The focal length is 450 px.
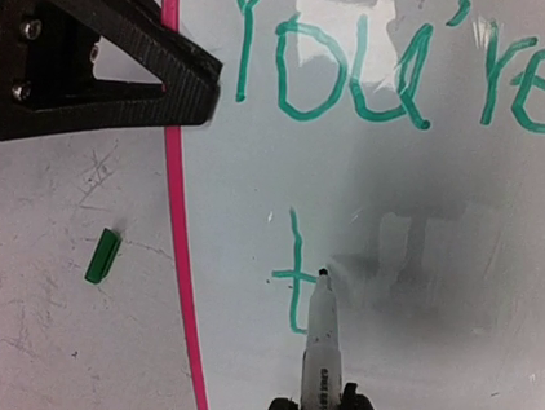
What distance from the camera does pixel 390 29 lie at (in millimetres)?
112

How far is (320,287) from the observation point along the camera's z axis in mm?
135

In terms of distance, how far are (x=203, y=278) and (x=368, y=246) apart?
0.07 meters

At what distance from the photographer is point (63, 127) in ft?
0.45

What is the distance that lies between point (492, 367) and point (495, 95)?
10.2 cm

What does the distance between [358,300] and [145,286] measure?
0.648 feet

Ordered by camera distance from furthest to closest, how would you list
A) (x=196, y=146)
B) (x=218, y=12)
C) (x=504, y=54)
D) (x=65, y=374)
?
(x=65, y=374), (x=196, y=146), (x=218, y=12), (x=504, y=54)

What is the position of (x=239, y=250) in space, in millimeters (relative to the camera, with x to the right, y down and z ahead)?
(-12, 16, 160)

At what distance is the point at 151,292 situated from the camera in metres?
0.30

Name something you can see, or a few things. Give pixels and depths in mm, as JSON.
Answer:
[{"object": "whiteboard", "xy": [521, 309], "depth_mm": 132}, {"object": "white marker", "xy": [323, 348], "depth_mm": 106}, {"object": "small green cap", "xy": [102, 254], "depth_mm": 316}]

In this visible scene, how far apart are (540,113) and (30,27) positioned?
0.501 feet

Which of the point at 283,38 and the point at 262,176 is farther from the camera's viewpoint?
the point at 262,176

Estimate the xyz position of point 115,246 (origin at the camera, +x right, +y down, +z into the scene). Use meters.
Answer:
(-0.119, 0.032, 0.324)

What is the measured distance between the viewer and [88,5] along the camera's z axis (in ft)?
0.38

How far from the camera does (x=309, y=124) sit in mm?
131

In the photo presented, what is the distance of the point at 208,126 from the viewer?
0.468ft

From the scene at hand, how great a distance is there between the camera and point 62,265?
12.83 inches

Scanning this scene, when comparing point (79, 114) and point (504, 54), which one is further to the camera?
point (79, 114)
